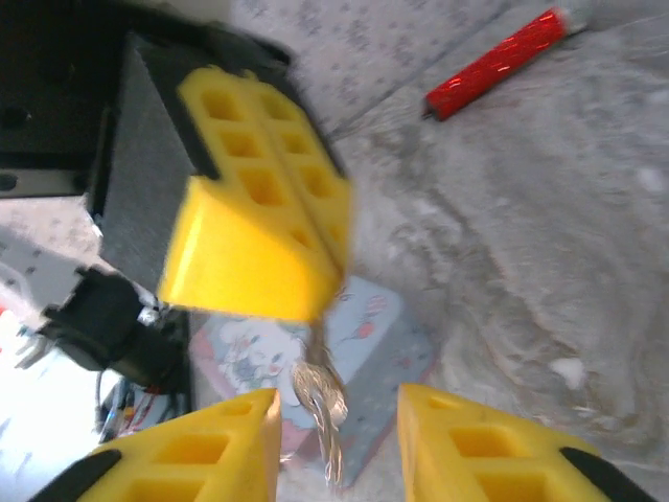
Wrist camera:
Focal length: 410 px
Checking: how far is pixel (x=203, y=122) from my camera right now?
About 8.9 cm.

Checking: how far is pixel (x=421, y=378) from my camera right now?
About 30.6 cm.

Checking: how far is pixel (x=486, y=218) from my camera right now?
About 38.7 cm.

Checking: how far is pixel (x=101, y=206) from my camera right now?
About 12.2 cm.

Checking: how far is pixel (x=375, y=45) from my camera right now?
About 68.1 cm.

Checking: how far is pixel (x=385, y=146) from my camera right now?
About 57.4 cm.

